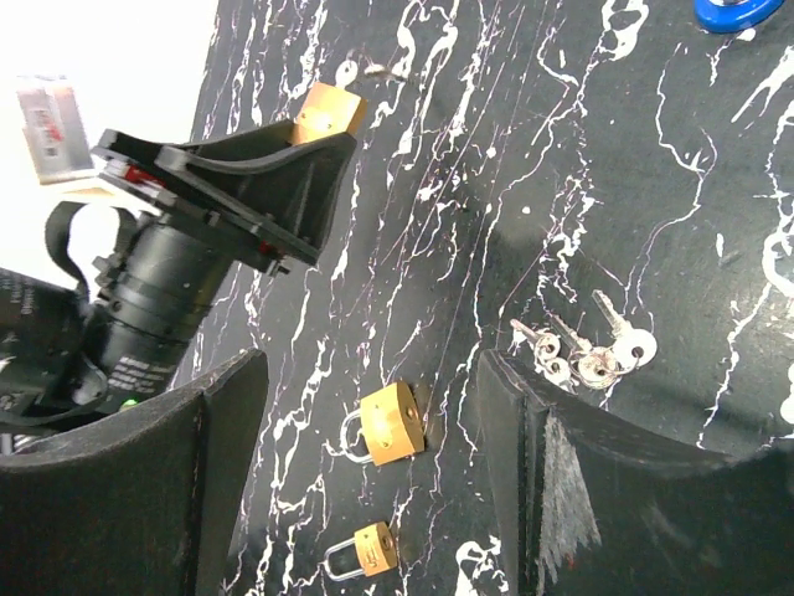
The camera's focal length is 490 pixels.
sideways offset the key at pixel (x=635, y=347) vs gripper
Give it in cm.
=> right 12.4
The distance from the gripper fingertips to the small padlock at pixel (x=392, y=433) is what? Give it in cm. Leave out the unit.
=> 18.3
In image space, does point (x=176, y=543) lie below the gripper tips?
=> yes
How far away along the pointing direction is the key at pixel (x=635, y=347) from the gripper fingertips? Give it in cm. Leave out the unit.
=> 4.9
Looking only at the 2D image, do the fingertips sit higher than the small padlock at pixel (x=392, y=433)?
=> yes
